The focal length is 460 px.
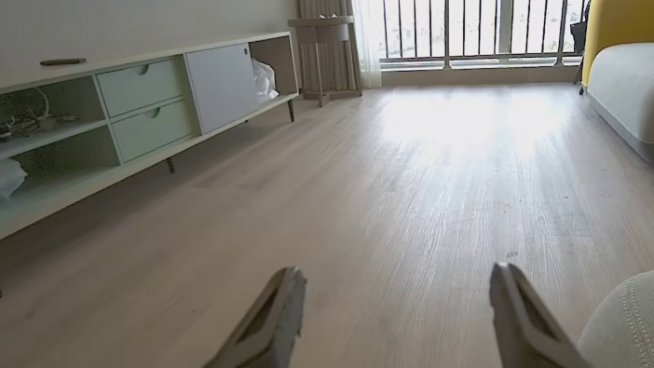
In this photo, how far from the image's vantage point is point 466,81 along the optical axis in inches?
134.48

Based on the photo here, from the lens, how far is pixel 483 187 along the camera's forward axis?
1.553 metres

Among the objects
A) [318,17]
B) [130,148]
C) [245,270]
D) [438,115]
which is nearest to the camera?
[245,270]

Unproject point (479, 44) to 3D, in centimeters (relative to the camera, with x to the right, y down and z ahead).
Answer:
(117.3, -107.8, 349.3)

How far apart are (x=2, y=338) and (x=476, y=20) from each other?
3.370 m

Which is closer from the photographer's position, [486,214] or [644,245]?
[644,245]

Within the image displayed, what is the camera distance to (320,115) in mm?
2849

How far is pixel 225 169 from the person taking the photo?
6.794 feet

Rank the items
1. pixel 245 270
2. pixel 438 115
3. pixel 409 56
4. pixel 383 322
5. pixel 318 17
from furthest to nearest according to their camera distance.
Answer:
pixel 409 56
pixel 318 17
pixel 438 115
pixel 245 270
pixel 383 322

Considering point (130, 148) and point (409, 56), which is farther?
point (409, 56)

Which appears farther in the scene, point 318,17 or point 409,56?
point 409,56

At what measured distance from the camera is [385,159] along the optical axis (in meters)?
1.959

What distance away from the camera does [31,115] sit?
1.468m

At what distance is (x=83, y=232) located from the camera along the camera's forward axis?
161.0 centimetres

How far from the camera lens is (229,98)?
6.896 ft

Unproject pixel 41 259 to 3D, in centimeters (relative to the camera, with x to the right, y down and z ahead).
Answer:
(-82.7, 22.3, 145.8)

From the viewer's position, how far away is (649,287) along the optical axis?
420 mm

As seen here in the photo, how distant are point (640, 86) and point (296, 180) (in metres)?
1.321

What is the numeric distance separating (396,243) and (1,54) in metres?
1.395

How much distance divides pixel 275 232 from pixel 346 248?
25.8cm

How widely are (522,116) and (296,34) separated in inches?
65.17

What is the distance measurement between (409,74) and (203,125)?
2.068 metres

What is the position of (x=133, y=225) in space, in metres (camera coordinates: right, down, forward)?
(-0.623, 0.140, 1.606)
